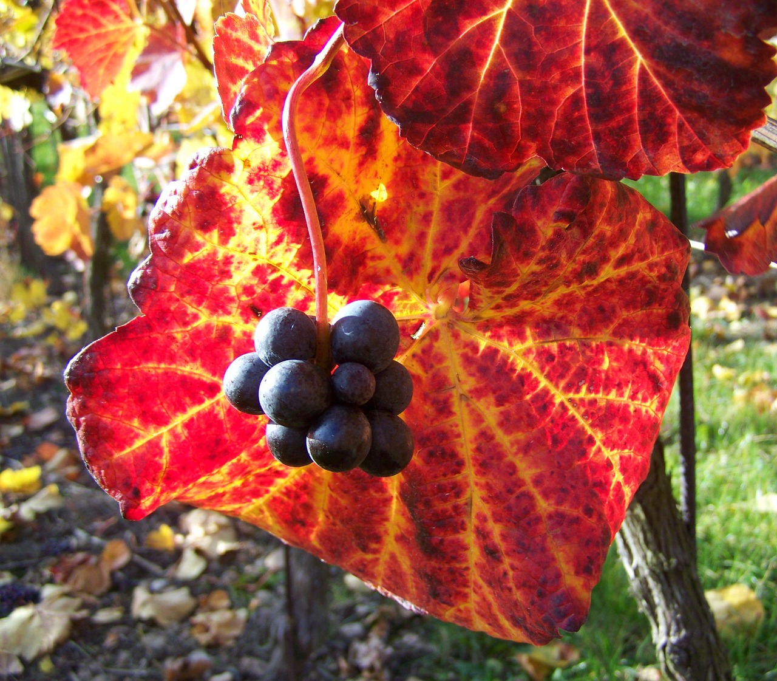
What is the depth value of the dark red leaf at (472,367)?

Around 0.247 metres.

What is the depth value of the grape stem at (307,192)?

Around 0.204 metres.

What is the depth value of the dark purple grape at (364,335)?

Around 0.200 metres.

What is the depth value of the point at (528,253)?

Around 0.219 metres.

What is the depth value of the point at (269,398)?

Around 0.195 metres.

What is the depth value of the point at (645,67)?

Around 0.192 metres.

